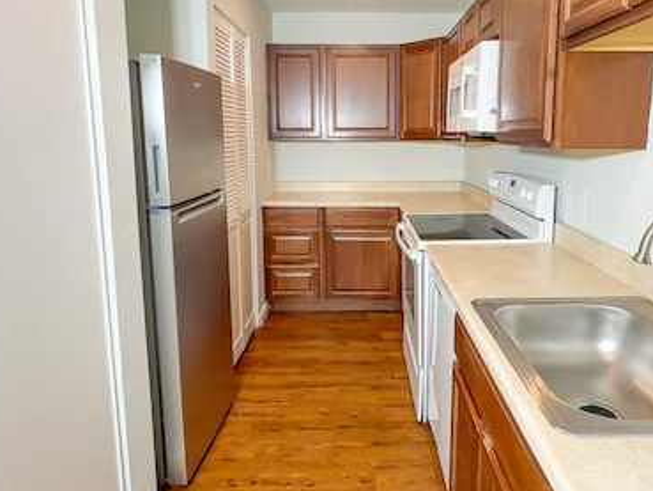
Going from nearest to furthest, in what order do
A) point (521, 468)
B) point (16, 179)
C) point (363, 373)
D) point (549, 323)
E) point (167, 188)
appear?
point (521, 468)
point (16, 179)
point (549, 323)
point (167, 188)
point (363, 373)

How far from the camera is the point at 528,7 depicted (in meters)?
1.52

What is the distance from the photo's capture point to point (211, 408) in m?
2.22

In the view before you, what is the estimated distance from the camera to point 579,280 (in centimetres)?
156

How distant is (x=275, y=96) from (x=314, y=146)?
1.91ft

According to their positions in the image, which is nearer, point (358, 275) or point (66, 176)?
point (66, 176)

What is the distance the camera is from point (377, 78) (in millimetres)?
3520

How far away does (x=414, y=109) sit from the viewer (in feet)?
11.4

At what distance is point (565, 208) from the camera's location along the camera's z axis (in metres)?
2.02

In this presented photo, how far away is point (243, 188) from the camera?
9.99ft

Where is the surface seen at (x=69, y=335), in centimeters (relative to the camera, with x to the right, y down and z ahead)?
(-65, 22, 131)

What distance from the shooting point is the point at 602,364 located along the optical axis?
1308 mm

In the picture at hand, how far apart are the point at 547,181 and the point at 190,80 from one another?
1716mm

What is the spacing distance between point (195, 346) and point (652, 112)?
1903 mm

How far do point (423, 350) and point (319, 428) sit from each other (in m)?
0.64

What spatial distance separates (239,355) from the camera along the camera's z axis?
3.05m

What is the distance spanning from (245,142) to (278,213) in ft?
2.15

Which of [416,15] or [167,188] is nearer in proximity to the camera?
[167,188]

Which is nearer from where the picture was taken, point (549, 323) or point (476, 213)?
point (549, 323)

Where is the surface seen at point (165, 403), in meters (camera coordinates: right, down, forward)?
(-0.60, 0.59, 1.93)

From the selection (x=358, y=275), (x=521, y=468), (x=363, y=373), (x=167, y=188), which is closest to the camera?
(x=521, y=468)

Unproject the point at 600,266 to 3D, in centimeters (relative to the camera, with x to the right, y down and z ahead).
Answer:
(105, 7, 168)

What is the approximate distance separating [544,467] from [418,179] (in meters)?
3.42
